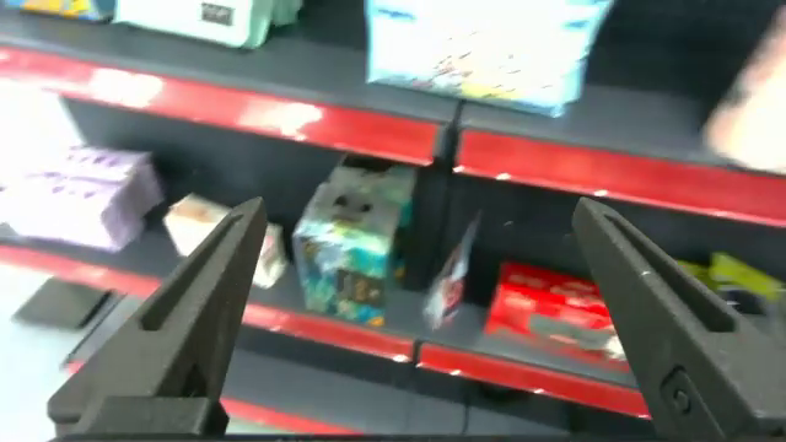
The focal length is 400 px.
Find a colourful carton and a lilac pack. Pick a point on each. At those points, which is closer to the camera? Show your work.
Colourful carton: at (350, 240), depth ≈ 55.2 cm
Lilac pack: at (80, 195), depth ≈ 76.5 cm
Depths: 55.2 < 76.5
Closer to the camera: colourful carton
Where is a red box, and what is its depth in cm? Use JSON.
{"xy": [559, 306], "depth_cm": 59.6}
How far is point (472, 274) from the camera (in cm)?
78.0
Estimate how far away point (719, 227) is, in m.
0.719
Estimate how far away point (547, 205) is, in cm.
75.1
